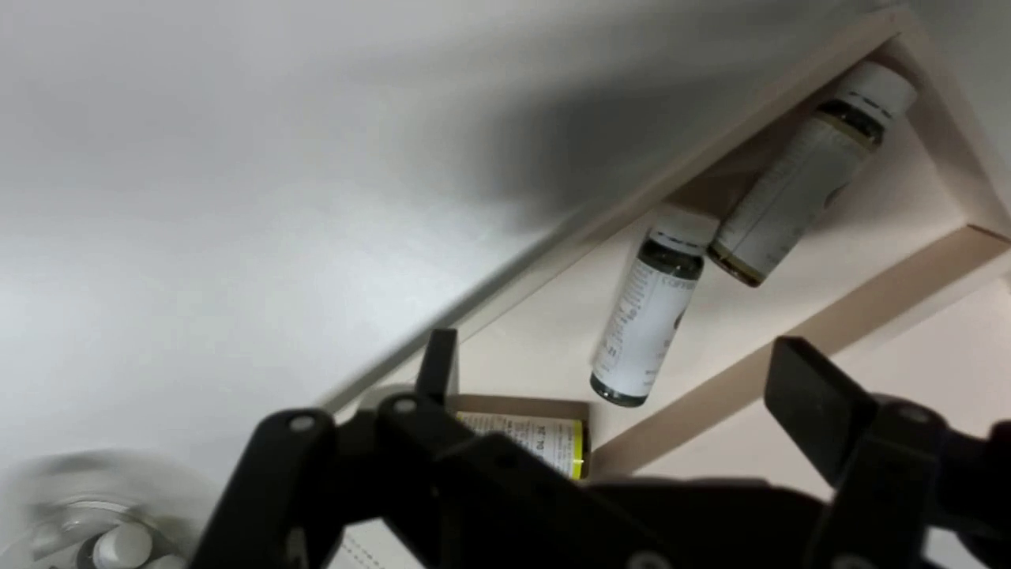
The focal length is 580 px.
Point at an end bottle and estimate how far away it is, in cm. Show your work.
Location: (798, 190)
Endpoints: (784, 149), (838, 193)
Span in pixels = sqrt((838 - 784)^2 + (193 - 149)^2) = 70 px
Actual span ≈ 2.3 cm
Depth = focal length * actual span / span in pixels = 580 * 2.3 / 70 = 19.1 cm
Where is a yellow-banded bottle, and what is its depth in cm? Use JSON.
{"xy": [545, 442], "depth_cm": 24.0}
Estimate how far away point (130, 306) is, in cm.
26.0
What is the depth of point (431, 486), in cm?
9.7
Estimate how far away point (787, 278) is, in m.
0.232
